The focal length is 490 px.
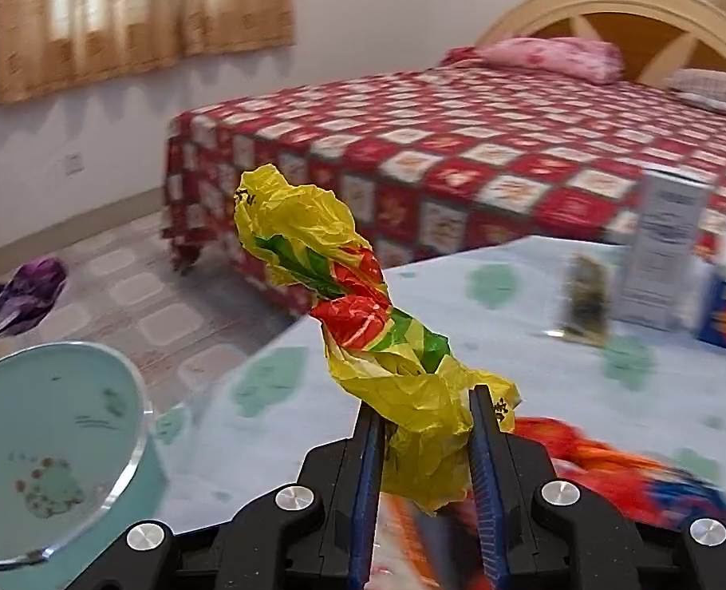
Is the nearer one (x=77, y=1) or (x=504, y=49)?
(x=77, y=1)

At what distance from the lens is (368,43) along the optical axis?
2.727m

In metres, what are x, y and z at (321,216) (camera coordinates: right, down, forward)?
(-0.012, -0.022, 0.139)

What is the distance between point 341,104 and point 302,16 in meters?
1.493

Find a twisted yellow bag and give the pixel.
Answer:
(377, 333)

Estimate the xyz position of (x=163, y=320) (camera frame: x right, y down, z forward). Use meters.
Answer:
(-0.627, 0.082, 1.461)

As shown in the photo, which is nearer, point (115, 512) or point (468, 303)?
point (115, 512)

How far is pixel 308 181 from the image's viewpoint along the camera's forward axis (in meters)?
0.958

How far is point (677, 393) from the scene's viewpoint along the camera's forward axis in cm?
29.2

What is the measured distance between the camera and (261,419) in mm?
289

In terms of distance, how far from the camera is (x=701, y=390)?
0.951 ft

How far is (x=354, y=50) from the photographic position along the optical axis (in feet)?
8.787

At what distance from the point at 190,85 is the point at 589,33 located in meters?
2.031

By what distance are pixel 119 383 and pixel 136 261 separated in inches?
62.88

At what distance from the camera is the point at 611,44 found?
1.992 m

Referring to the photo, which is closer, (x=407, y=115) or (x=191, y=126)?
(x=407, y=115)

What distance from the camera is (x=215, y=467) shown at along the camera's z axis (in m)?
0.254

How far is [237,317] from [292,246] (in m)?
1.384
